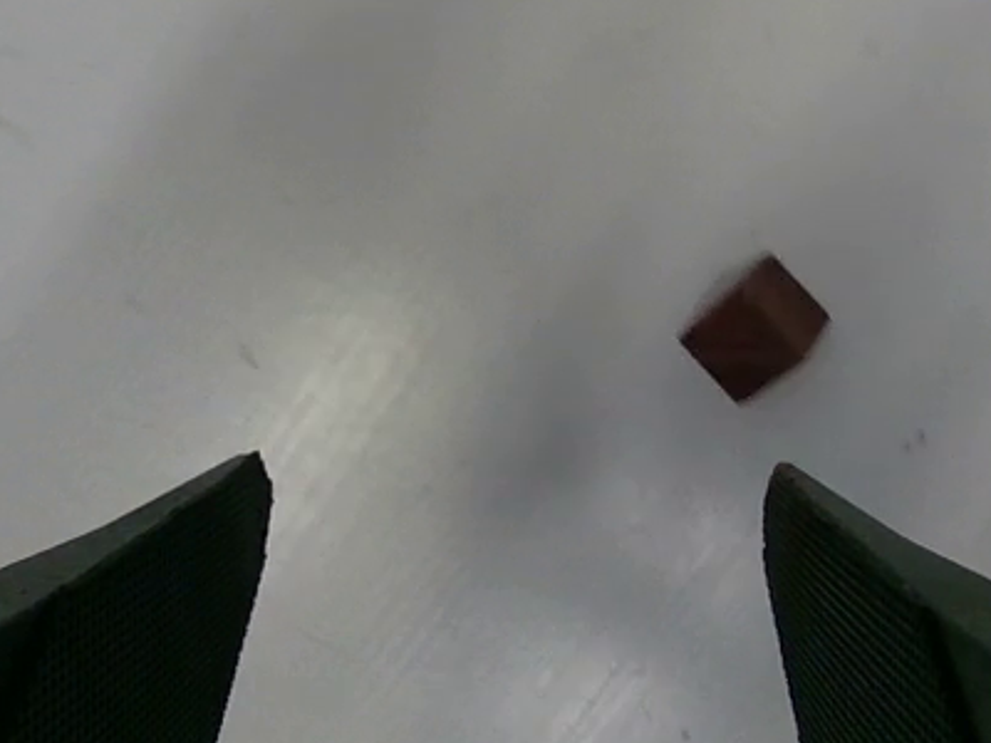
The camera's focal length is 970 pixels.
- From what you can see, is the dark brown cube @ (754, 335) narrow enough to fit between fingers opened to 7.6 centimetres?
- Yes.
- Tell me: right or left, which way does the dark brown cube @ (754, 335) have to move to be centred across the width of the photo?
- Left.
